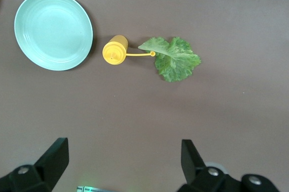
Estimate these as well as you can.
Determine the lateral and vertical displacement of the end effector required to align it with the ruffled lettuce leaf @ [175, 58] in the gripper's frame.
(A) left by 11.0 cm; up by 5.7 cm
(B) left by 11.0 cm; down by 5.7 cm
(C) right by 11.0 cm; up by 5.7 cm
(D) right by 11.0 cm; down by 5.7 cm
C

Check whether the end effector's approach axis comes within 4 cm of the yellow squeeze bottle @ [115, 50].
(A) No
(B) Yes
A

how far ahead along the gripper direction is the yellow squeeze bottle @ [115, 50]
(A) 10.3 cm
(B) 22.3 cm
B

